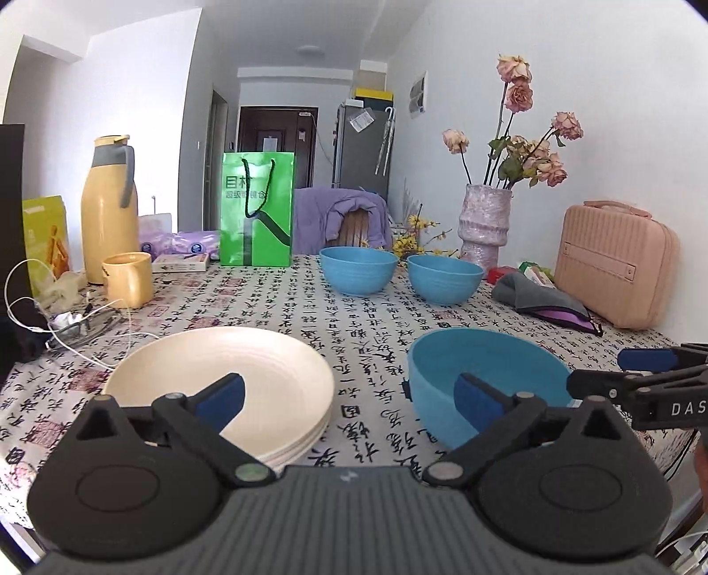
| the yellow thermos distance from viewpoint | 0.515 metres |
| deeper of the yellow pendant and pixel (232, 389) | not in frame |
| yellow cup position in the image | (128, 278) |
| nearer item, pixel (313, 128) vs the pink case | the pink case |
